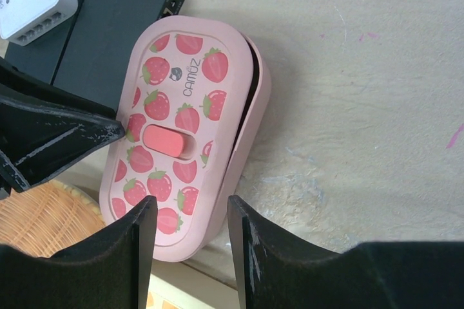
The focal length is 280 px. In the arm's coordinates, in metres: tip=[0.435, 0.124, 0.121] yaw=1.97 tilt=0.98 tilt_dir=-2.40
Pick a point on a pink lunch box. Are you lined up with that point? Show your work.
Pink lunch box: at (195, 96)
Where the gripper would land if it went straight down: (247, 197)
Offset right in the image ≈ -0.020 m
Offset up in the image ≈ 0.076 m
Image right, in the arm's axes = (cos(yaw), sin(yaw)) = (cos(1.97), sin(1.97)) = (-0.389, 0.921)
Image up, in the arm's axes = (-sin(yaw), cos(yaw)) = (-0.921, -0.389)
Move = offset right × image right + offset up × image up = -0.020 × (-0.389, 0.921) + 0.076 × (-0.921, -0.389) = (-0.062, -0.048) m
Goal = tip + move = (0.435, 0.124) + (-0.062, -0.048) = (0.373, 0.076) m
Distance to move = √((-0.062)² + (-0.048)²) = 0.078 m
Lined up (within 0.02 m)? 0.078 ≥ 0.02, so no
